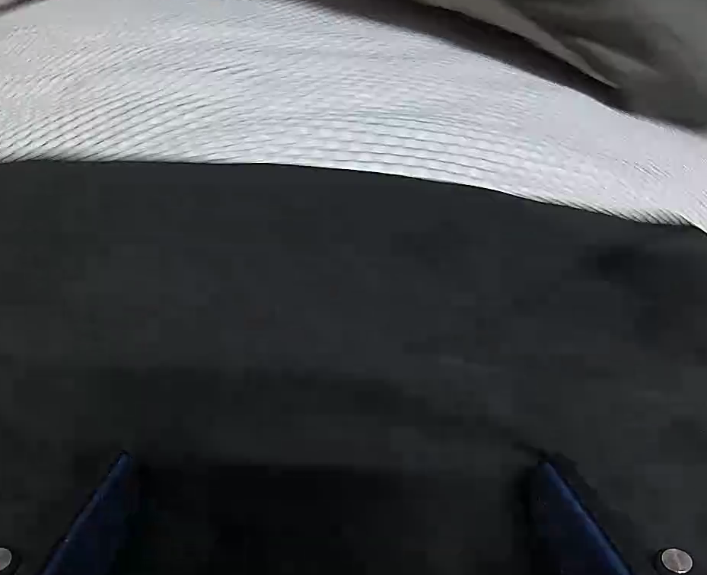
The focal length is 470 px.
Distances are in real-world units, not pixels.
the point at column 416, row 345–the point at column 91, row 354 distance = 3.8 in
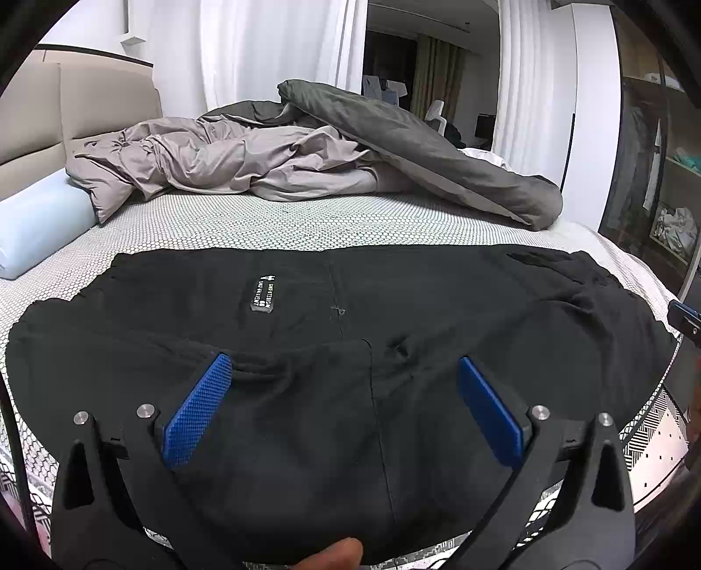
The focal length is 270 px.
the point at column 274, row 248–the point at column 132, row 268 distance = 10.4 in
